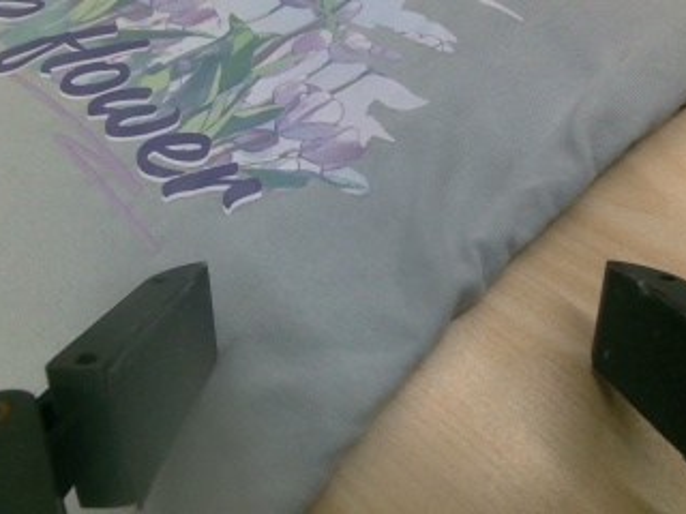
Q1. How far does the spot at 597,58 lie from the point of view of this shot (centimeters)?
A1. 14 cm.

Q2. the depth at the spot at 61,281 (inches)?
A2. 5 in.

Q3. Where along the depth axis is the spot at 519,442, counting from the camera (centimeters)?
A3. 9 cm.

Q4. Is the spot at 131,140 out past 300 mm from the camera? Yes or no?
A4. No.

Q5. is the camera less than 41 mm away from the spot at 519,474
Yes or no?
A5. No.

